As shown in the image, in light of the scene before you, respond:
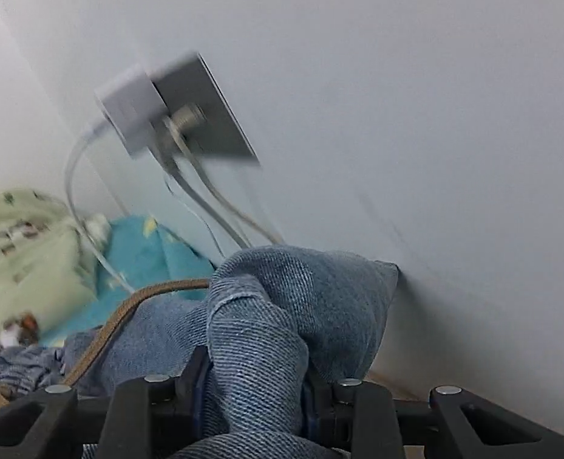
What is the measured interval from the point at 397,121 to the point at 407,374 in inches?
8.66

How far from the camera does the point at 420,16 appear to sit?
0.468 feet

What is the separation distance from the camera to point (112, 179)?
114.6cm

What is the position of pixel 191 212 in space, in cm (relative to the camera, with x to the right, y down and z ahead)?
(-11.4, -2.2, 56.7)

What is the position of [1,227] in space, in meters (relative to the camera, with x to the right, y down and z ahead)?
(-0.734, -0.012, 1.031)

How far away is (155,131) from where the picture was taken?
400mm

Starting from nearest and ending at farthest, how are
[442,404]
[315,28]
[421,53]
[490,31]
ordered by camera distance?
1. [442,404]
2. [490,31]
3. [421,53]
4. [315,28]

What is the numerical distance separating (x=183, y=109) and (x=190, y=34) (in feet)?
0.29

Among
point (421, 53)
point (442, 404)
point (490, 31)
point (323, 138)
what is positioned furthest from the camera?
point (323, 138)

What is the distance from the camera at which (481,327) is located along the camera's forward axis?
222 millimetres

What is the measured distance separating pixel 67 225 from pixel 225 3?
84.4cm

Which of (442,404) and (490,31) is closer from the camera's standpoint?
(442,404)

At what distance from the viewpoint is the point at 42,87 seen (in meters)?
1.24

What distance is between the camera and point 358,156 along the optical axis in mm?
226

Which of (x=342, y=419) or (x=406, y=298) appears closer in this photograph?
(x=342, y=419)

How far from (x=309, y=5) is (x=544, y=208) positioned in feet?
0.42

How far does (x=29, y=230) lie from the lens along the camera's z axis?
101.3 centimetres

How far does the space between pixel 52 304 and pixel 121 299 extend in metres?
0.11

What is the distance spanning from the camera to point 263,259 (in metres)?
0.14

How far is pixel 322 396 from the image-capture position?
3.88 inches

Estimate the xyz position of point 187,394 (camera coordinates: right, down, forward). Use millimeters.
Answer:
(-21, 37, 95)

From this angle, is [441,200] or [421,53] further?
[441,200]

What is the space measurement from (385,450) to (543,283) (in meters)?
0.14
